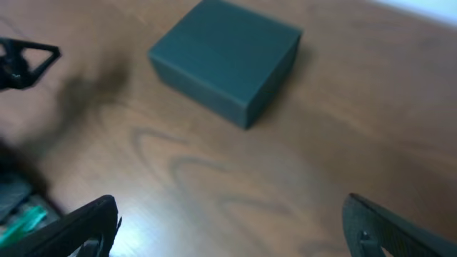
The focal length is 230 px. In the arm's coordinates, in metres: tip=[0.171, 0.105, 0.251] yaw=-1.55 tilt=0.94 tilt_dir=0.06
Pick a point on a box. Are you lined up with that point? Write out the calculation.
Box: pixel (223, 57)
Where the gripper would land if lowered straight down: (237, 243)
Gap right in the image ≈ -0.017 m
Gap up in the image ≈ 0.263 m
Image right, in the arm's axes = (cos(yaw), sin(yaw)) = (cos(-1.55), sin(-1.55)) = (0.021, -1.000)
Image up, in the arm's axes = (-sin(yaw), cos(yaw)) = (1.000, 0.021)
Move = gap right * image right + gap up * image up = -0.017 * (0.021, -1.000) + 0.263 * (1.000, 0.021) = (0.263, 0.023) m
Target = tip + move = (0.171, 0.105) + (0.263, 0.023) = (0.434, 0.128) m
Length of the move = sqrt(0.263^2 + 0.023^2) = 0.264 m
Lined up (within 0.02 m)? 0.264 >= 0.02, so no
